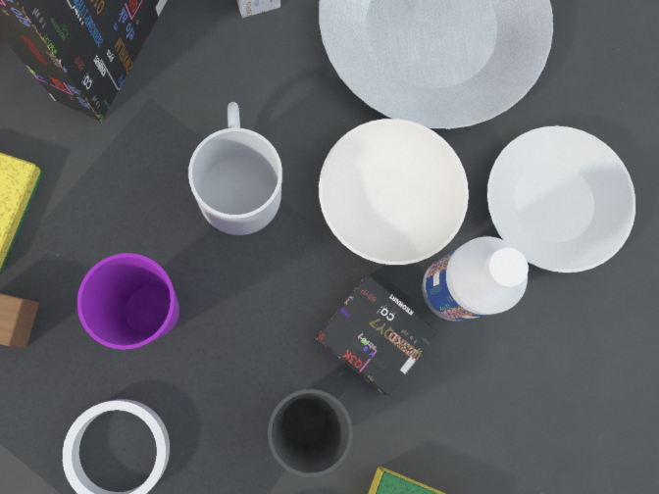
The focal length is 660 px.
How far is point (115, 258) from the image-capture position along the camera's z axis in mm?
526

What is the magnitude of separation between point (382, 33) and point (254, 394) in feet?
1.29

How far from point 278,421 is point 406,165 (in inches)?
11.13

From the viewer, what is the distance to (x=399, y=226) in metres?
0.66

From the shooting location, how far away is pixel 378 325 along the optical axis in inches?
24.42

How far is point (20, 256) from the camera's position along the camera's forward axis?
630 millimetres

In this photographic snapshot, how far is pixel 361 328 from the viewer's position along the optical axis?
618 millimetres

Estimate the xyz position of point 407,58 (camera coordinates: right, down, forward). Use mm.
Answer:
(81, -197, 696)

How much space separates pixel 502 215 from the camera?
0.66m

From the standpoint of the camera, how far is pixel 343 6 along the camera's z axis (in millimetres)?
689

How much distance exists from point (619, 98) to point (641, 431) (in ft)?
1.12

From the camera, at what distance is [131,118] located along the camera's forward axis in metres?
0.66

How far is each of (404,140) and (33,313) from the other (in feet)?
1.30

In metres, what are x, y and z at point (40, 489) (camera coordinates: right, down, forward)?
(-0.266, 0.224, 0.597)

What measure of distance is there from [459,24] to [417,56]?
0.06 meters

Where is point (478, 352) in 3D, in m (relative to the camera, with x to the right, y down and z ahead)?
(0.145, 0.103, 0.654)

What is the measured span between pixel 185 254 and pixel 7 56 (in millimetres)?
278

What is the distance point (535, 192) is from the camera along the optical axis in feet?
2.24
